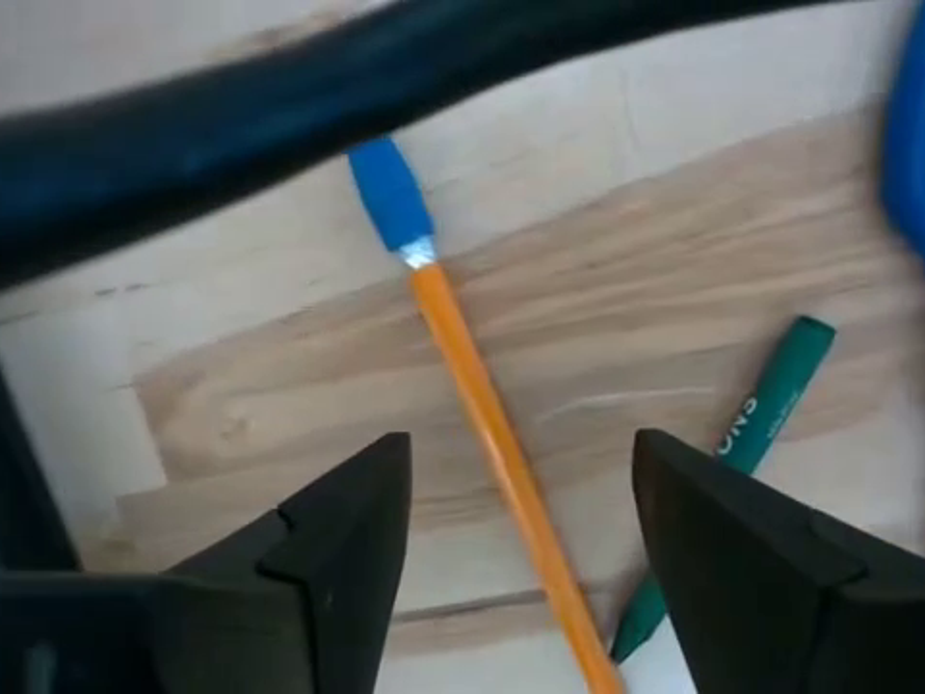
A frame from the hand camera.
<question>If the photo is trimmed a little at a time from the bottom, which of the green pen @ (766, 407) or the orange pencil @ (380, 170) gets cut off first?</question>
<answer>the green pen</answer>
<question>Leave the rightmost of the two items and take the other. Which one gets taken, the green pen @ (766, 407) or the orange pencil @ (380, 170)?</question>
<answer>the orange pencil</answer>
<question>Which side edge, left or right, would the green pen @ (766, 407) leave the frame through if it took the longest horizontal path out?</question>
<answer>left</answer>
